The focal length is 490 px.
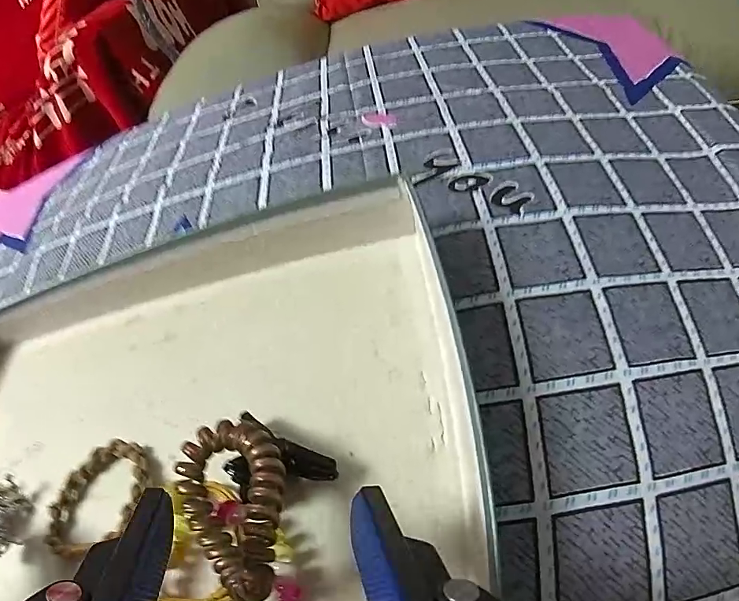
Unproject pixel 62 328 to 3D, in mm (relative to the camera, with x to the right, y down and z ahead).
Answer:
(-182, 12, 248)

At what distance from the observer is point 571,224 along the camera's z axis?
21.5 cm

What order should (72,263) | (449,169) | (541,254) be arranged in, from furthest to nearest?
(72,263) → (449,169) → (541,254)

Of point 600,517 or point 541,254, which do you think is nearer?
point 600,517

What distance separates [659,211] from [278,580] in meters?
0.24

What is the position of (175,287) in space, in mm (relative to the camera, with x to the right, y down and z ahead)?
(-99, -8, 237)

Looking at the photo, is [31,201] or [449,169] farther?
[31,201]

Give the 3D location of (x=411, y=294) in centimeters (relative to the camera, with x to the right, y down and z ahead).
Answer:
(1.8, -0.3, 20.7)

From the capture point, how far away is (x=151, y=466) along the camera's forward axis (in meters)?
0.18

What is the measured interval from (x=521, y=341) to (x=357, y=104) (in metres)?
0.21

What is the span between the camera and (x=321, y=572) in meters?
0.14

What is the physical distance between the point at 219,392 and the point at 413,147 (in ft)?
0.58

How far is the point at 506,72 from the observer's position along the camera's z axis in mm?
313

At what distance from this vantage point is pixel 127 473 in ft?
0.58

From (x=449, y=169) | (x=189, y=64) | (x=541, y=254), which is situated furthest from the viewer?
(x=189, y=64)

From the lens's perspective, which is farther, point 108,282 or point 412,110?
point 412,110

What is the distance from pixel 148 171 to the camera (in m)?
0.34

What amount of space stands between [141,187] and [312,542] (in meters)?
0.29

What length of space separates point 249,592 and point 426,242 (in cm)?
13.6

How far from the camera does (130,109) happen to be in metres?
0.75

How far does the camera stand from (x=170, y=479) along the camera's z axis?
173 mm

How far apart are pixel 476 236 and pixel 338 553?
148 millimetres

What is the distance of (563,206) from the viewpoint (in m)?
0.22
